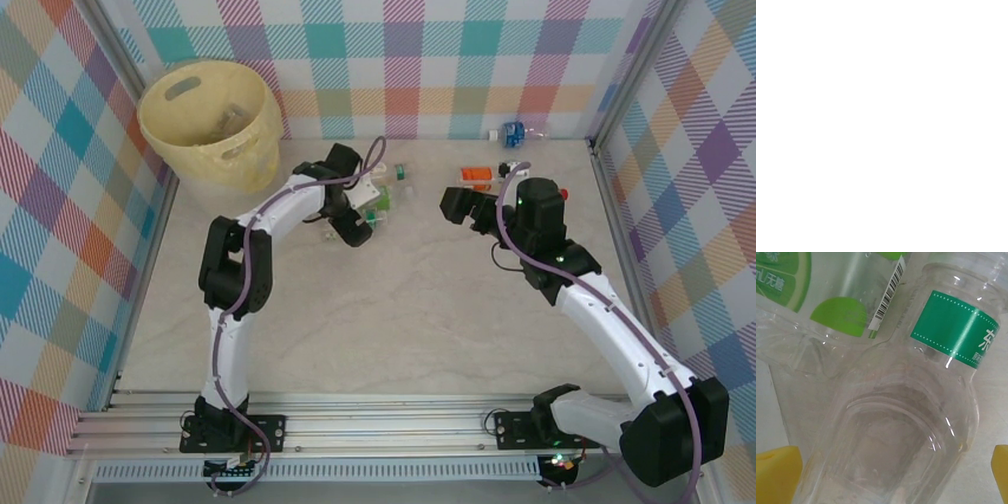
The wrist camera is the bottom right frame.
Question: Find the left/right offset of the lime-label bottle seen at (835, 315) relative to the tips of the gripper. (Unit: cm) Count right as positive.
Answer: -2.2

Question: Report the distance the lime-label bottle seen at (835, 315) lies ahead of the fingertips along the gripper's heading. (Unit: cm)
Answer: 0.9

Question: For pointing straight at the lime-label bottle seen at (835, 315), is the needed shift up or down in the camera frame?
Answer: up

